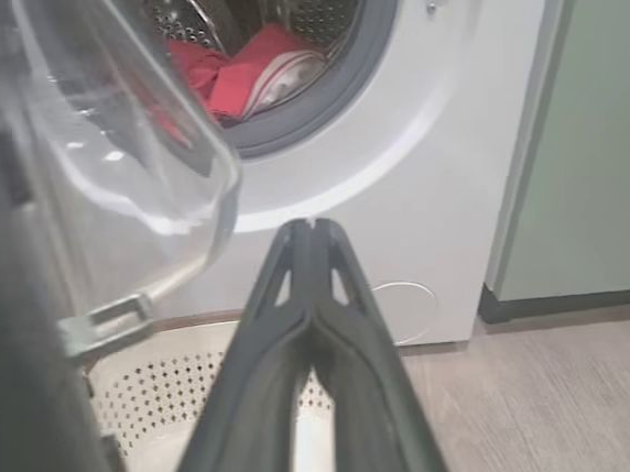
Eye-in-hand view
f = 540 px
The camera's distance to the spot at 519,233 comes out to 0.64 meters.
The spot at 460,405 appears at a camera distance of 0.74 meters.
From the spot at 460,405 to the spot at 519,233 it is 0.26 meters.
